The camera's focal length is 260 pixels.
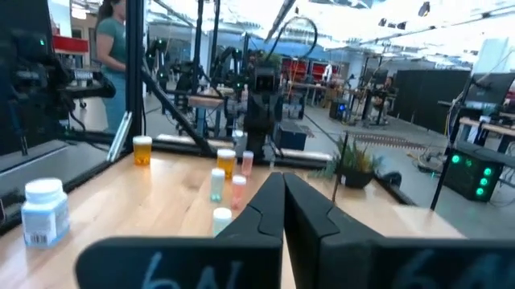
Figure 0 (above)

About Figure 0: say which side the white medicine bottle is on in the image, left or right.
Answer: left
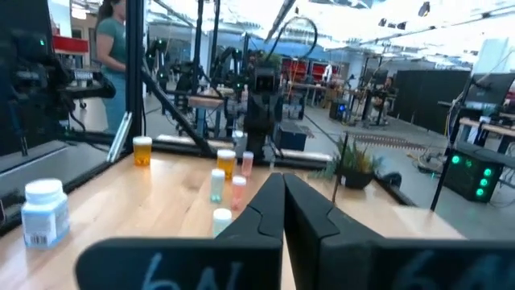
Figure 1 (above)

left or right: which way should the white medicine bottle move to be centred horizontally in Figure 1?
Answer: right
